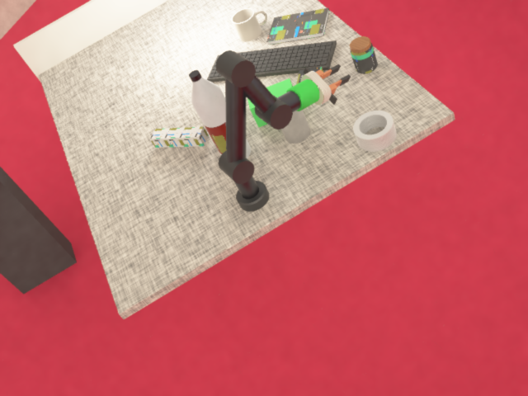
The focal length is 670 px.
The jar at 363,55 width? Round it. Spell it out. -> Seven centimetres.
Please report the distance between the lens and the bottle at 211,110. Round it. Spell it out. -> One hundred seventy-nine centimetres.
Longest side of the jar at 363,55 — how long? Round it. Spell it out. -> Eleven centimetres.
What is the true 3D distance from the jar at 363,55 to the keyboard at 285,59? Round it. Spell it out. -> Thirty-one centimetres.
Estimate the distance that separates the book at 298,26 and the bottle at 211,110. Round it. Spell it out. -> Sixty-four centimetres.
For the book at 298,26 and the jar at 363,55, whose distance to the camera is larger? -> The book.
